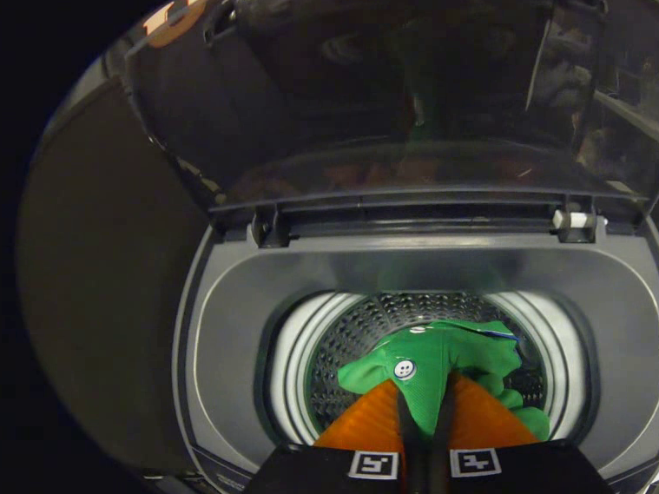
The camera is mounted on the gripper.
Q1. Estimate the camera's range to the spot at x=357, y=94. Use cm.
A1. 13.3 cm.

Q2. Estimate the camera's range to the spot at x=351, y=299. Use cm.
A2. 25.6 cm.

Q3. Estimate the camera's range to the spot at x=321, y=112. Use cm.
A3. 14.7 cm.

